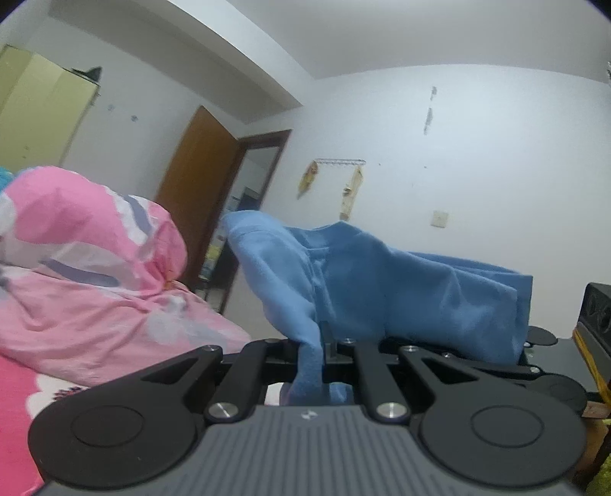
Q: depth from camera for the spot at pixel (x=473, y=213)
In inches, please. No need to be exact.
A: 50 inches.
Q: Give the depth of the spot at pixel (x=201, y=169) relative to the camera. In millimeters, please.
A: 2568 millimeters.
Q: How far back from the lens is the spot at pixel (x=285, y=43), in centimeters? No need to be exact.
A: 204 centimeters.
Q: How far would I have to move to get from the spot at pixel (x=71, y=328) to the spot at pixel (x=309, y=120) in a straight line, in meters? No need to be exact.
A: 2.32 meters.
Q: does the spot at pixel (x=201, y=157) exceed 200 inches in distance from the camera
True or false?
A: False.
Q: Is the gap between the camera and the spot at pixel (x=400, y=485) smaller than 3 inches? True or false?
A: True.
